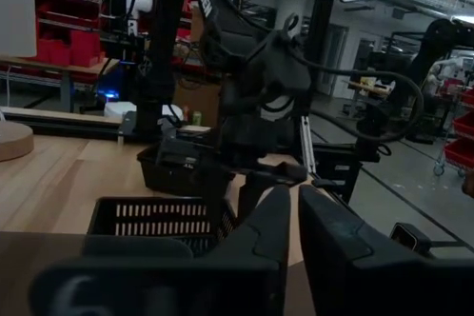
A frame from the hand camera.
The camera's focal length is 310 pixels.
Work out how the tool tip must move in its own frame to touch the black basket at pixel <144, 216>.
16.5 cm to the left / 15.2 cm down / 22.7 cm forward
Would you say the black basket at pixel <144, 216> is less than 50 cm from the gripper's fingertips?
yep
